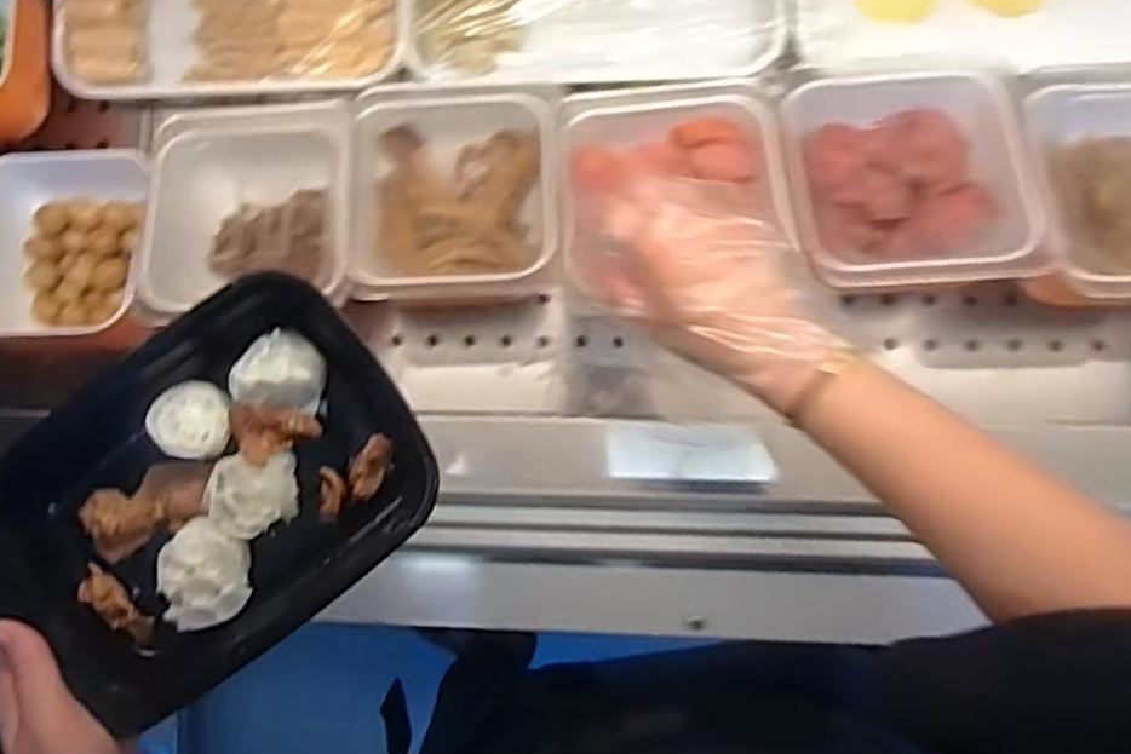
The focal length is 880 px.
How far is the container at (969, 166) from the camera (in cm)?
61.5
